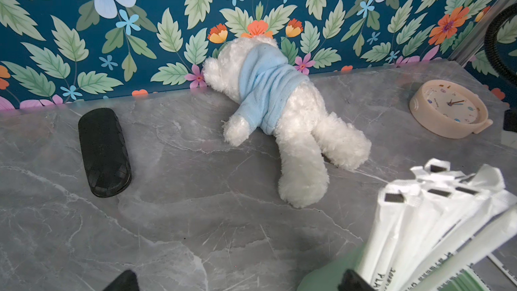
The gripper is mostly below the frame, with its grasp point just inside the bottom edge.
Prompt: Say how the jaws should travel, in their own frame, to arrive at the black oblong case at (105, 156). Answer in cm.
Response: Left by 20.9 centimetres, down by 6.9 centimetres, forward by 24.2 centimetres

